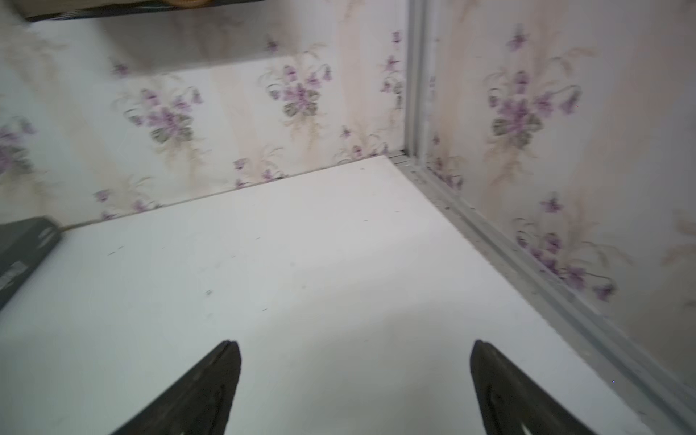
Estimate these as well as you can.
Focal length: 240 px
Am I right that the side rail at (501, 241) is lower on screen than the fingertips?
no
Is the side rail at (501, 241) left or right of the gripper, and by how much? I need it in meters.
right by 0.221 meters
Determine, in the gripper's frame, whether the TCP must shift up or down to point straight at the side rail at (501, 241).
down
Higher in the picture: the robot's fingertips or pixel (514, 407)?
the robot's fingertips
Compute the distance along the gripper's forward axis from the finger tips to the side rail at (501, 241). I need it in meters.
0.242 meters
